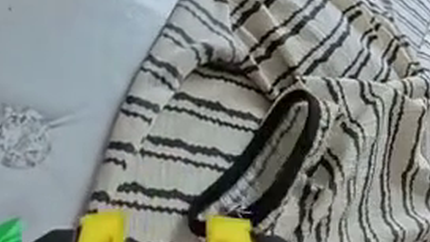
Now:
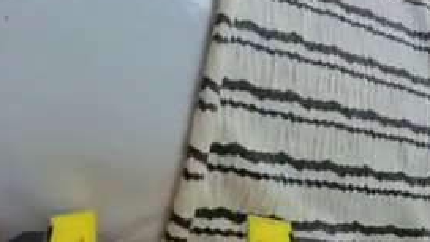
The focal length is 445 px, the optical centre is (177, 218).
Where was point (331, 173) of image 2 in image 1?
out of view
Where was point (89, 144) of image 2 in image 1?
out of view
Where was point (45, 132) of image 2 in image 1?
out of view
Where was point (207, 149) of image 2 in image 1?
out of view
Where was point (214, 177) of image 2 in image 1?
out of view
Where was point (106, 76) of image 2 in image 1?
out of view
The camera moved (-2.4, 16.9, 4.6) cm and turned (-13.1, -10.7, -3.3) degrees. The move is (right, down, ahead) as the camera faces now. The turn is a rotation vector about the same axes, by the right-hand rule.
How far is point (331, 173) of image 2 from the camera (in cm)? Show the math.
In image 1: out of view, so can't triangulate
Depth ≈ 21.7 cm
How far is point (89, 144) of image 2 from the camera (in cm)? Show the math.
In image 1: out of view, so can't triangulate
Depth ≈ 18.2 cm
